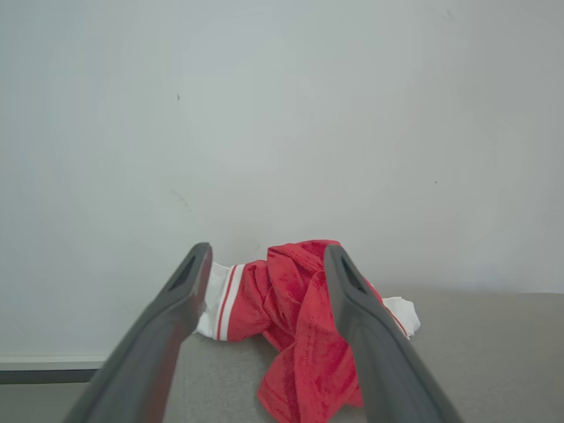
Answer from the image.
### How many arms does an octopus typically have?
An octopus typically has eight arms.

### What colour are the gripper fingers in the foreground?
The gripper fingers are dark grey.

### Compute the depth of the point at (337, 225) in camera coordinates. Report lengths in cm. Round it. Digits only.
62

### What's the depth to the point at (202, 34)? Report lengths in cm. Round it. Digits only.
44

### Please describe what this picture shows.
A crumpled red and white piece of fabric lies on a grey surface in front of a pale, plain wall, with two dark gripper fingers visible in the foreground.

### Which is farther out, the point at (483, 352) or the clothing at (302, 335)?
point at (483, 352)

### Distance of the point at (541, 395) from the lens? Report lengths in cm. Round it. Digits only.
30

